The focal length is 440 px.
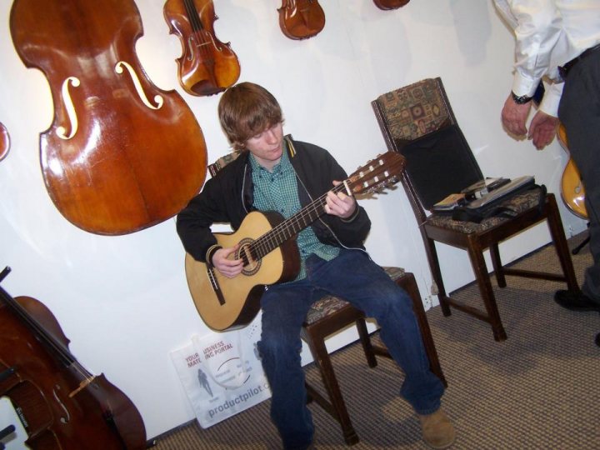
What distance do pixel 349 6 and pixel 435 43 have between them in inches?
20.7

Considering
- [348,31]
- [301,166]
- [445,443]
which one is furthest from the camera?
[348,31]

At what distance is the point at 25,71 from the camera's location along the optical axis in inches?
73.7

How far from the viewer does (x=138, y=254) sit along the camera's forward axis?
82.3 inches

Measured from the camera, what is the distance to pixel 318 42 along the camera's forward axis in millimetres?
2229

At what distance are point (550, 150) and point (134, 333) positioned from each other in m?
2.54

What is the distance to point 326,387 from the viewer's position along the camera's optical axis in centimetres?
162

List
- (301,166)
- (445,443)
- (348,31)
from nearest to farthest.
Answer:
(445,443), (301,166), (348,31)

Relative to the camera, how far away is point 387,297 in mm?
1529

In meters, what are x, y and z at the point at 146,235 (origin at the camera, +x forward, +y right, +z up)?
(2.09, -0.72, -0.05)

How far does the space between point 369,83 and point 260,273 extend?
4.03 feet

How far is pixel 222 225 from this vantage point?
2168 millimetres

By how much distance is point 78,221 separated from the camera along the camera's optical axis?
191cm

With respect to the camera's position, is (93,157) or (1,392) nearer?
(1,392)

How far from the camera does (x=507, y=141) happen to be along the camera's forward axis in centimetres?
258

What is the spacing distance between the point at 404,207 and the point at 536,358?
39.3 inches

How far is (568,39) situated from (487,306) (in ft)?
3.54

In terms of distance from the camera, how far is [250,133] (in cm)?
168

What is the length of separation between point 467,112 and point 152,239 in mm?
1822

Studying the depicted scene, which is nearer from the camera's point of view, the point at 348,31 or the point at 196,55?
the point at 196,55

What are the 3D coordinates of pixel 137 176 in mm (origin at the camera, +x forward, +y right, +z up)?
(1923, -705, 211)

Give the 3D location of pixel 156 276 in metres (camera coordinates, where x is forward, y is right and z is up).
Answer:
(2.13, -0.69, -0.25)

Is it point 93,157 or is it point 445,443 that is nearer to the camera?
point 445,443
